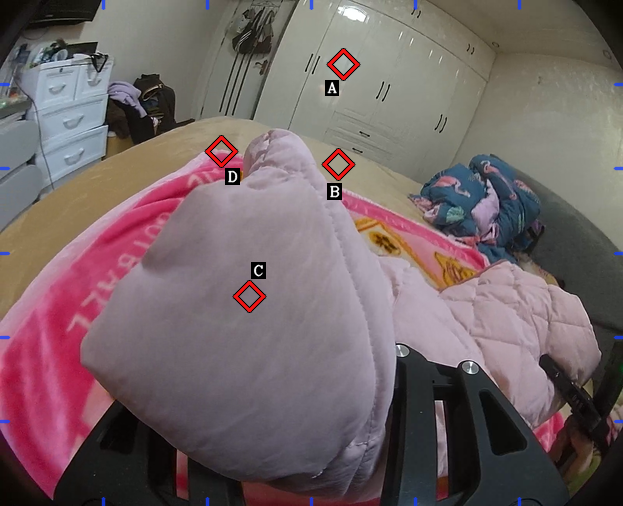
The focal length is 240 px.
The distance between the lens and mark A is 1.91 m.
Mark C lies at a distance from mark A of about 2.65 m.
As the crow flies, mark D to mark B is 0.65 m.
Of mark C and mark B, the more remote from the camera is mark B.
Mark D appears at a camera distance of 0.67 m.
